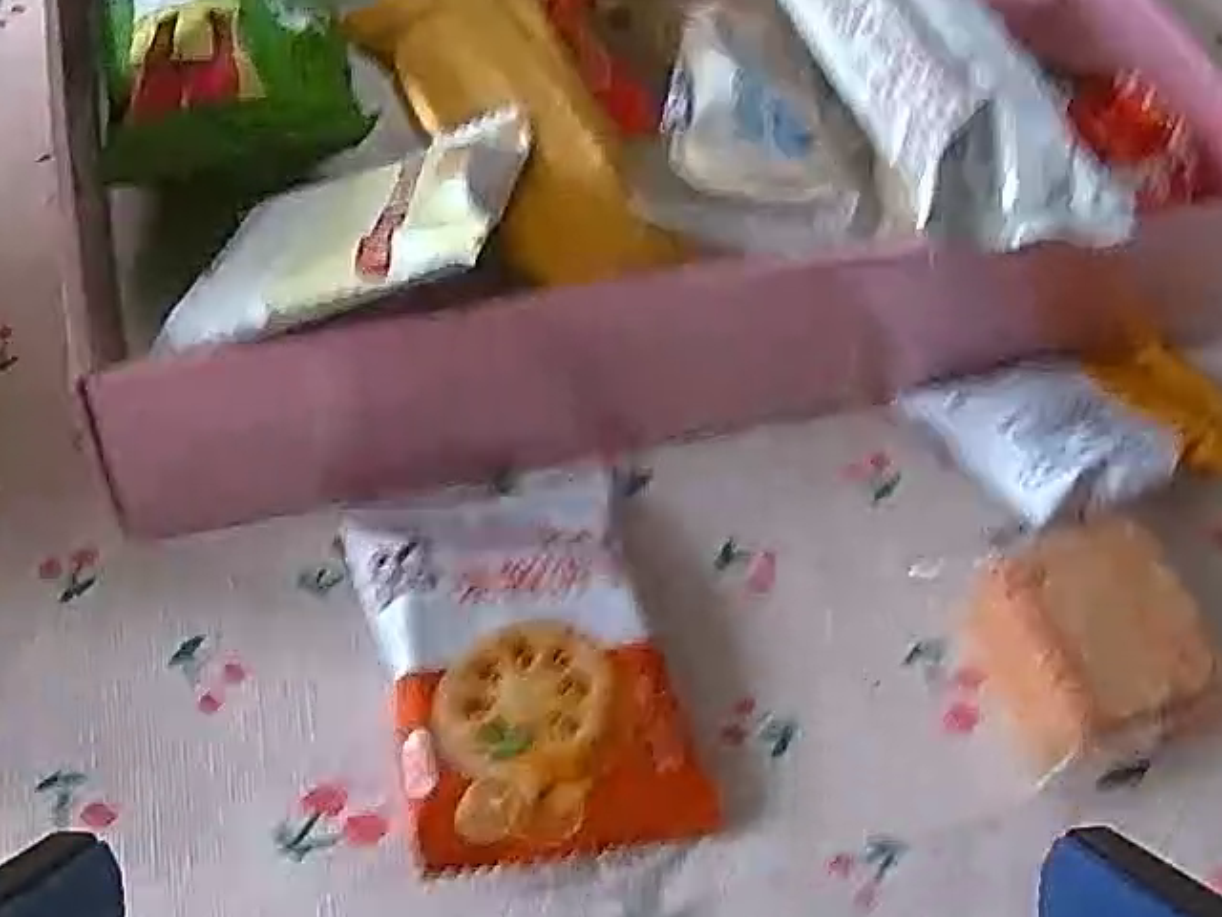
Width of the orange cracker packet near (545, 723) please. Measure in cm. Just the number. 4.4
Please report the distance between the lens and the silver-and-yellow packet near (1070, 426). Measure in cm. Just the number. 25.9
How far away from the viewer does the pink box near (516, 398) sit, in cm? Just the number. 24.7
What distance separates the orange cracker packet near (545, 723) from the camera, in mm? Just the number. 224
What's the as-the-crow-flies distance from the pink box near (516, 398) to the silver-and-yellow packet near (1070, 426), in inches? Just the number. 4.1
